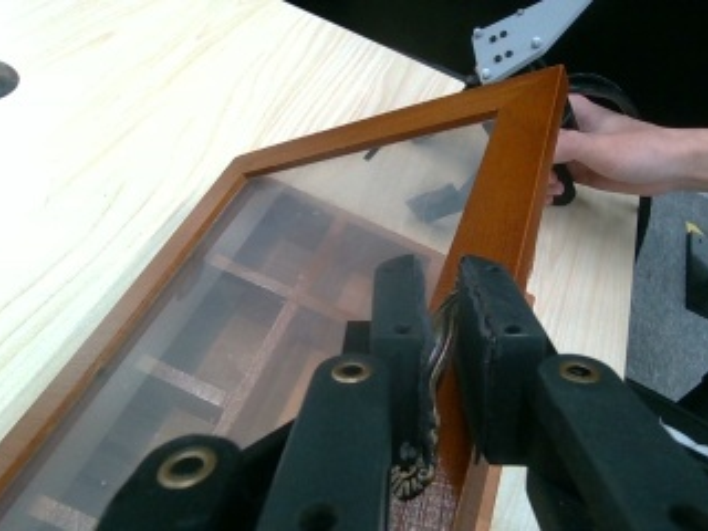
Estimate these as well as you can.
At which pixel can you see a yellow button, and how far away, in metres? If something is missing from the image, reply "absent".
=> absent
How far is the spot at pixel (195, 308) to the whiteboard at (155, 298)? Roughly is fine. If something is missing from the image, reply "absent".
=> absent
